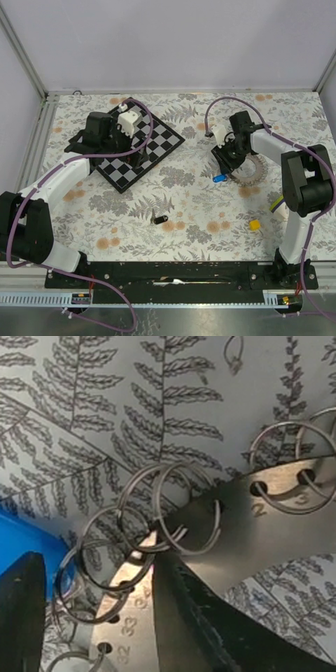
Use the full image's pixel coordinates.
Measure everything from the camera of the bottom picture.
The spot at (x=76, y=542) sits 0.16 m from the camera.
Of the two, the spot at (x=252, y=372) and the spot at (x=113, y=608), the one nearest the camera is the spot at (x=252, y=372).
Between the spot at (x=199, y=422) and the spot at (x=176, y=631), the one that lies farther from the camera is the spot at (x=199, y=422).
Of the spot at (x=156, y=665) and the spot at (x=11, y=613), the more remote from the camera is the spot at (x=156, y=665).
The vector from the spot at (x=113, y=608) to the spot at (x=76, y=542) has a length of 0.02 m.
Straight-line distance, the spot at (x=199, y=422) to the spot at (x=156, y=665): 0.08 m.
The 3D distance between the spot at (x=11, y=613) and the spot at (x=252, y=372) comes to 0.08 m.
